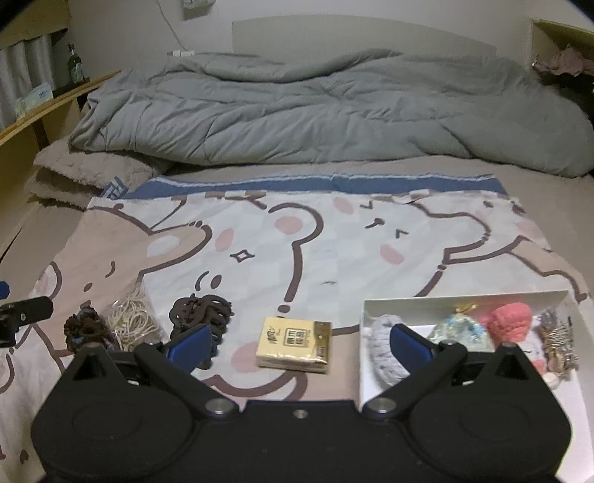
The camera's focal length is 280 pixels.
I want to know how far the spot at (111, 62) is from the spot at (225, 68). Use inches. About 28.3 inches, straight-line.
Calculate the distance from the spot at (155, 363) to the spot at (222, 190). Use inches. Around 19.8 inches, point to point.
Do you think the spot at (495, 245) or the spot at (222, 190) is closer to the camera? I'd say the spot at (495, 245).
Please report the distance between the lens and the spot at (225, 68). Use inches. Depth: 28.9 inches.
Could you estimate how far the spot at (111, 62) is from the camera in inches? I'd estimate 32.0 inches.
